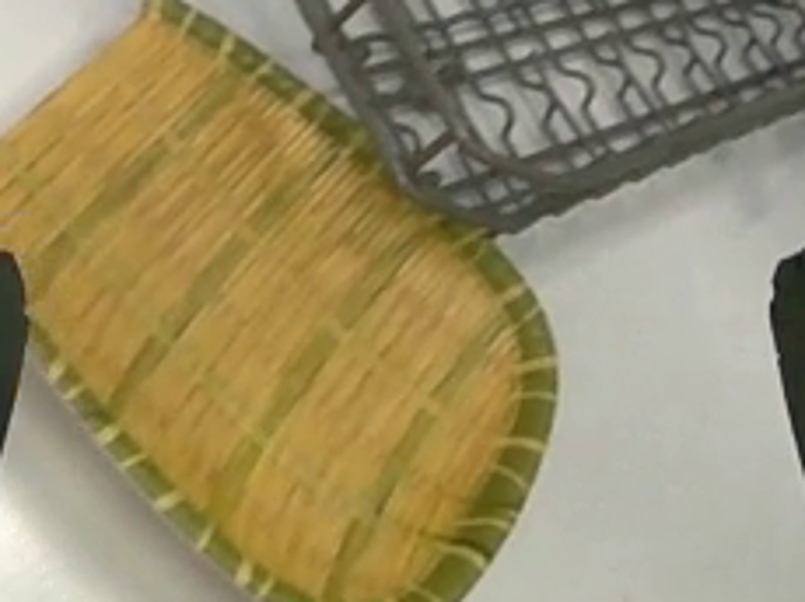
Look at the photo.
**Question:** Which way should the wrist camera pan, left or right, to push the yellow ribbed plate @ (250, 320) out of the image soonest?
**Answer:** right

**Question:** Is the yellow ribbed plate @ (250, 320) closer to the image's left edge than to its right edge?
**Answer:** yes

